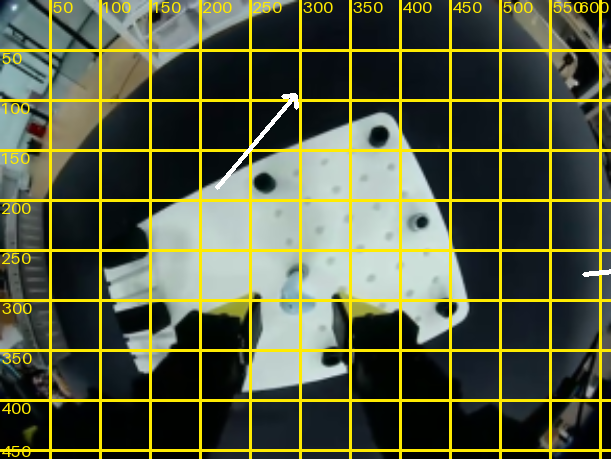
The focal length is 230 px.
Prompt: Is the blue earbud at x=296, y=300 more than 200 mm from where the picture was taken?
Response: nope

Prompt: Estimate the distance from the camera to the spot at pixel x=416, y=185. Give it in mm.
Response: 135 mm or so.

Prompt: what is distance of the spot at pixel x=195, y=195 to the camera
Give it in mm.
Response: Approximately 156 mm.

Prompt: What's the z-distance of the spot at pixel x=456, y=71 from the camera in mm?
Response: 137 mm, roughly.

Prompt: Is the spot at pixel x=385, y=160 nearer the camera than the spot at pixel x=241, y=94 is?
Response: yep

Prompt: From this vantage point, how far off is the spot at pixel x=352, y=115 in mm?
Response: The camera is 148 mm from the spot at pixel x=352, y=115.

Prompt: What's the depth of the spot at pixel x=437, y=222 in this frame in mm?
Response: Roughly 132 mm from the viewpoint.

